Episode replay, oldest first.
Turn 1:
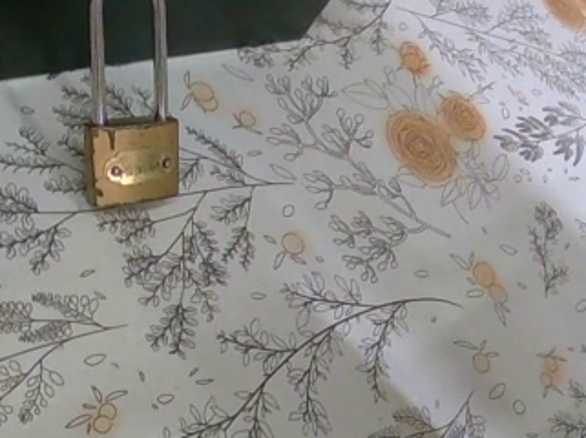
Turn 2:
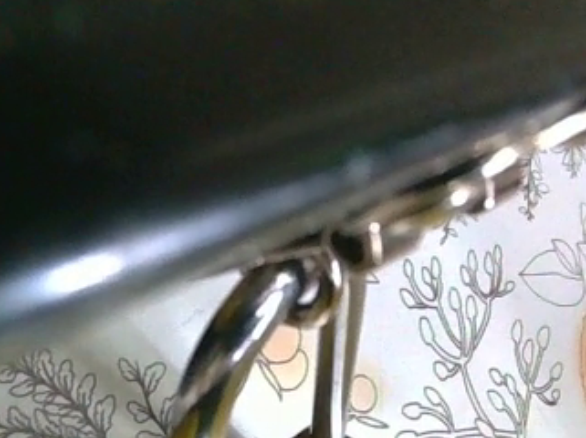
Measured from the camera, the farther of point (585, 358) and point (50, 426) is point (585, 358).
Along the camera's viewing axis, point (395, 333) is 0.135 meters out.
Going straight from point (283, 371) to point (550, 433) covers 0.074 meters.
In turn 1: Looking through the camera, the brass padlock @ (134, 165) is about 0.224 meters away.
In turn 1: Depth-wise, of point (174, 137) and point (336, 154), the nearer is point (174, 137).
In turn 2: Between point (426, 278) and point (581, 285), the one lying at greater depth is point (581, 285).
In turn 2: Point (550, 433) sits 0.157 meters from the camera.
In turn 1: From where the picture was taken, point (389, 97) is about 0.334 meters away.
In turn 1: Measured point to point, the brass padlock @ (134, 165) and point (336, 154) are 0.101 meters apart.
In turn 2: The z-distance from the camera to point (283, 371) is 0.118 meters.
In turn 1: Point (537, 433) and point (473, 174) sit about 0.121 meters from each other.
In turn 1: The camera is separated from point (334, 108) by 0.310 meters.
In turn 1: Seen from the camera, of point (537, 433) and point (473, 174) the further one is point (473, 174).
